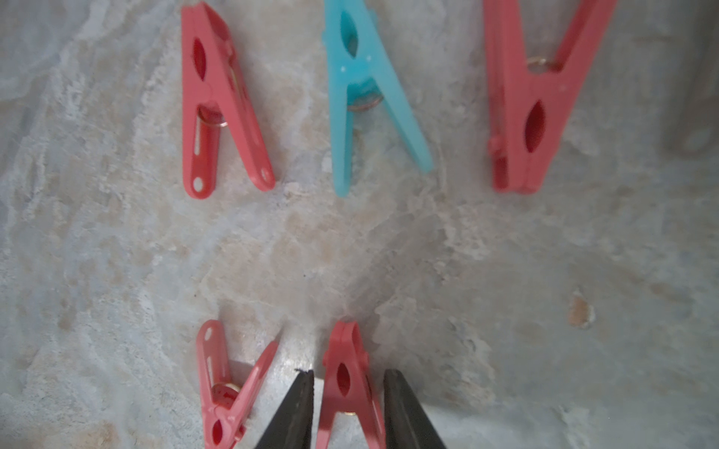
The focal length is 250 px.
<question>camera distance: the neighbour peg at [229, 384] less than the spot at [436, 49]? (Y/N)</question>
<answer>N.</answer>
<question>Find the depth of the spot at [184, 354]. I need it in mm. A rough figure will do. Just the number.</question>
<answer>115</answer>
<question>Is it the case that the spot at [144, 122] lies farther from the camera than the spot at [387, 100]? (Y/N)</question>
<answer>Y.</answer>
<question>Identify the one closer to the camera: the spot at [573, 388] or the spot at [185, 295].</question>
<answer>spot at [573, 388]</answer>
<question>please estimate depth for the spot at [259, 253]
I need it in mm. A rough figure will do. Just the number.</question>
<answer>100</answer>
